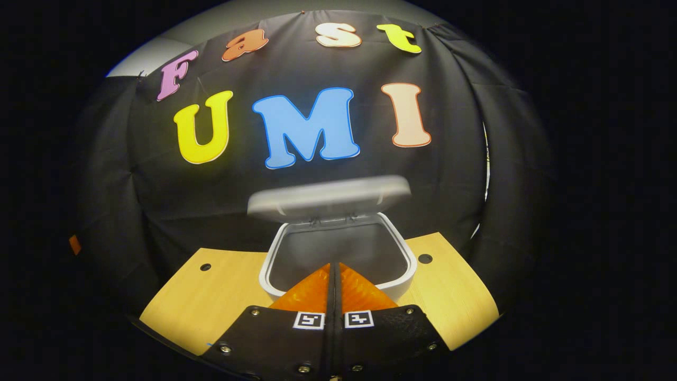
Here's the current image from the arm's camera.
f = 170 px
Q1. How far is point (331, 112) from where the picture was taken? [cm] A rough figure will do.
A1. 51 cm

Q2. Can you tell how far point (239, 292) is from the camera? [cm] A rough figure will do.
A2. 39 cm

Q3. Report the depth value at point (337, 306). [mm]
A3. 79 mm

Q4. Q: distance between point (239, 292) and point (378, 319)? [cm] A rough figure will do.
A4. 56 cm

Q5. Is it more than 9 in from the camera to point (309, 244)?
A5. yes

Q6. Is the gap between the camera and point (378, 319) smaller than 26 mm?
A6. no

